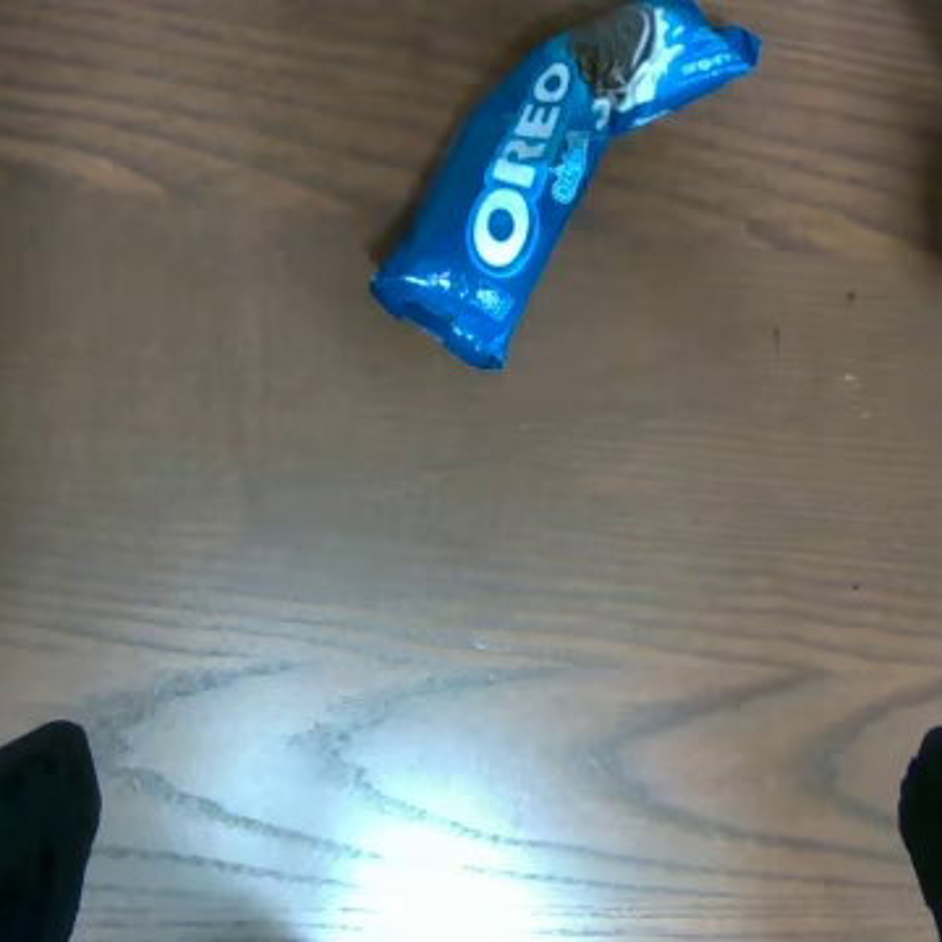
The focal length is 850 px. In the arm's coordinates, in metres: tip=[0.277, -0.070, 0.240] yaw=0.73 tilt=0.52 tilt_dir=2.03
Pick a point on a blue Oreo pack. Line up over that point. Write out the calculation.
Blue Oreo pack: at (613, 74)
Spot straight below the gripper: (399, 579)
Offset right in the picture ≈ 0.075 m
Offset up in the picture ≈ 0.192 m
Picture right, in the arm's axes = (cos(yaw), sin(yaw)) = (cos(0.73), sin(0.73)) = (0.745, 0.667)
Picture up, in the arm's axes = (-sin(yaw), cos(yaw)) = (-0.667, 0.745)
Move = offset right × picture right + offset up × picture up = 0.075 × (0.745, 0.667) + 0.192 × (-0.667, 0.745) = (-0.072, 0.193) m
Target = tip + move = (0.277, -0.070) + (-0.072, 0.193) = (0.205, 0.123) m
Distance to move = √((-0.072)² + 0.193²) = 0.206 m
Lined up before the move (within 0.02 m)? 0.206 ≥ 0.02, so no
